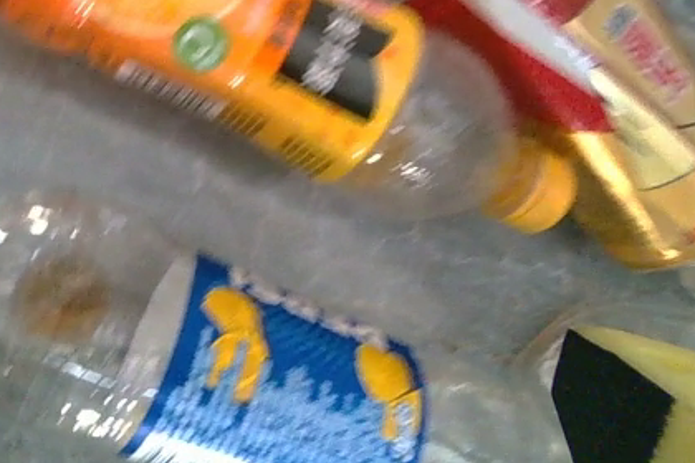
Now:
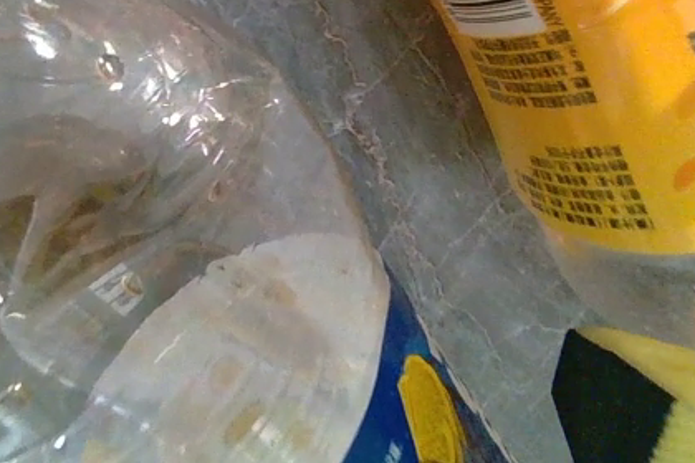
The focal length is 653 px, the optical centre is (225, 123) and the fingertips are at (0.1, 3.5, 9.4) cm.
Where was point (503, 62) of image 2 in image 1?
[230, 121]
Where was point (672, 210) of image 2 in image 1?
[333, 149]
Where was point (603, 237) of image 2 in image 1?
[332, 172]
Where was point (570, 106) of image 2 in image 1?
[265, 126]
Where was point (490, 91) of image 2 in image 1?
[241, 134]
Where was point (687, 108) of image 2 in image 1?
[297, 107]
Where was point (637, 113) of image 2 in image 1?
[284, 117]
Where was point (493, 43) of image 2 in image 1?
[218, 116]
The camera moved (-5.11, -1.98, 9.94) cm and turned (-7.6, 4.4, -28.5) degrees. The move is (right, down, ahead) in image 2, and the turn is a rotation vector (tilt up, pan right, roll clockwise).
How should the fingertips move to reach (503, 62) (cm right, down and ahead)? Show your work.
In image 1: (230, 121)
Lens distortion: small
With the camera's turn undone = (230, 121) rotated by (7.6, -4.4, 28.5) degrees = (203, 28)
Shift in x = 203 - 503 = -300 px
Pixels from centre = 203 - 225 = -22 px
Depth = (focal length · move right - pixels from centre · move ahead) / shift = (653 · (-5.11) - (-22) · 9.94) / (-300) = (-3336.83 - (-218.68)) / (-300) = -3118.15 / (-300) = 10.4 cm
Right of the camera = (x - centre x) · depth / focal length = (503 - 225) · 10.4 / 653 = 4.4 cm
Down from the camera = (y - centre y) · depth / focal length = (62 - 123) · 10.4 / 653 = -1.0 cm
Offset = (right, down, depth) - fingertips = (4.4, -1.0, 10.4) - (0.1, 3.5, 9.4) = (4.3, -4.5, 1.0) cm
Between the fingers? no
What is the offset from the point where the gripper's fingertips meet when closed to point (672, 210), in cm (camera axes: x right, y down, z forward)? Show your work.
In image 1: (333, 149)
Lens distortion: small
With the camera's turn undone = (333, 149) rotated by (7.6, -4.4, 28.5) degrees = (280, 102)
Shift in x = 280 - 672 = -392 px
Pixels from centre = 280 - 225 = 55 px
Depth = (focal length · move right - pixels from centre · move ahead) / shift = (653 · (-5.11) - 55 · 9.94) / (-392) = (-3336.83 - 546.7) / (-392) = -3883.53 / (-392) = 9.9 cm
Right of the camera = (x - centre x) · depth / focal length = (672 - 225) · 9.9 / 653 = 6.8 cm
Down from the camera = (y - centre y) · depth / focal length = (210 - 123) · 9.9 / 653 = 1.3 cm
Offset = (right, down, depth) - fingertips = (6.8, 1.3, 9.9) - (0.1, 3.5, 9.4) = (6.7, -2.2, 0.5) cm
Between the fingers? no
